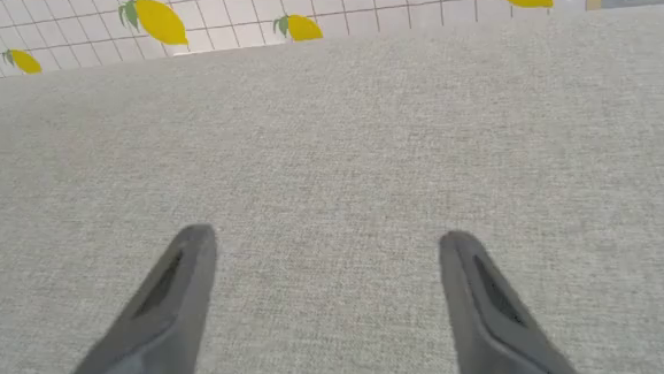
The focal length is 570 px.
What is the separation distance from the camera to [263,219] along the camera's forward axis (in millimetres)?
225

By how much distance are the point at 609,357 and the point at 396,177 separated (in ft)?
0.336

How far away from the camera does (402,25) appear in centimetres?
86.1

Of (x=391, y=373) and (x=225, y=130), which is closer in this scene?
(x=391, y=373)

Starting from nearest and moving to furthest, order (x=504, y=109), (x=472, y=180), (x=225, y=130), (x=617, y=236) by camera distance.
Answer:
(x=617, y=236)
(x=472, y=180)
(x=504, y=109)
(x=225, y=130)

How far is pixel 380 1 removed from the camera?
84.5cm

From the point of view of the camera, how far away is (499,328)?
8.4cm

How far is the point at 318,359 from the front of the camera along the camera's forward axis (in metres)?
0.170

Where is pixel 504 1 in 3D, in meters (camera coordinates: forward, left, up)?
(0.803, -0.240, 0.257)

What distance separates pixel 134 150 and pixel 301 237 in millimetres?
124

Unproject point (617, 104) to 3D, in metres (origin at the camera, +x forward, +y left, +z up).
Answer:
(0.243, -0.119, 0.035)

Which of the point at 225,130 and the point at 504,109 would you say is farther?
the point at 225,130

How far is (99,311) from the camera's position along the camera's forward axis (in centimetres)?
20.3

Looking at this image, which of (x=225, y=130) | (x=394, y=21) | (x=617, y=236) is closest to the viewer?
(x=617, y=236)

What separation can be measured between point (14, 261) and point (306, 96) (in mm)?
161

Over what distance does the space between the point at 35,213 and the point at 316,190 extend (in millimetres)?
137

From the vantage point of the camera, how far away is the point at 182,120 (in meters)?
0.308

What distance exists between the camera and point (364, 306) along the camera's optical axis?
182mm

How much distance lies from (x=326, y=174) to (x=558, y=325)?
11.0 centimetres

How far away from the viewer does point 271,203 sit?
0.233 m

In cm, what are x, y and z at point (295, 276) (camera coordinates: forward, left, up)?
(19.8, 1.3, -3.1)

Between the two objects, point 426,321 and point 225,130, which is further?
point 225,130

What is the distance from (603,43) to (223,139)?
198 millimetres
